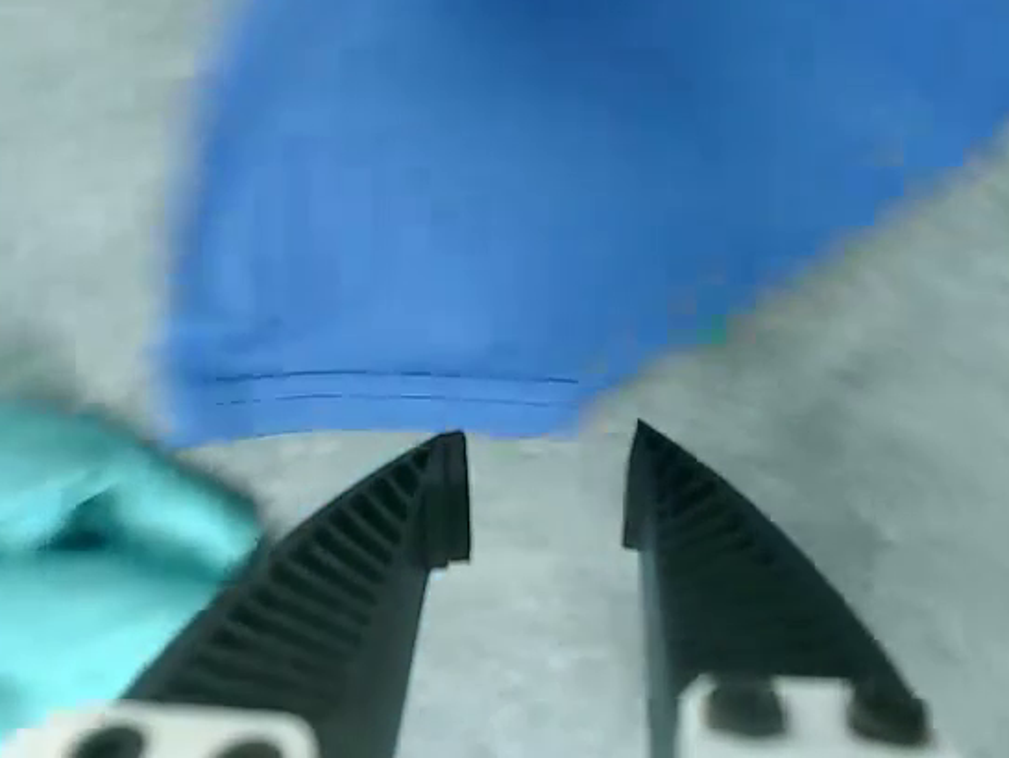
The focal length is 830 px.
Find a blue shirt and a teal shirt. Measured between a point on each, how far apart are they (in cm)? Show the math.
Blue shirt: pixel (592, 146), depth ≈ 23.4 cm
Teal shirt: pixel (39, 553), depth ≈ 23.7 cm
Gap in the image plane ≈ 19.3 cm
Depth gap = 23.7 - 23.4 = 0.3 cm
Total distance = √(gap in the image plane² + depth gap²) = √(19.3² + 0.3²) = 19.3 cm
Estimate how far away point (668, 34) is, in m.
0.227
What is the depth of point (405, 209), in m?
0.241
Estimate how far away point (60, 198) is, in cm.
25.1
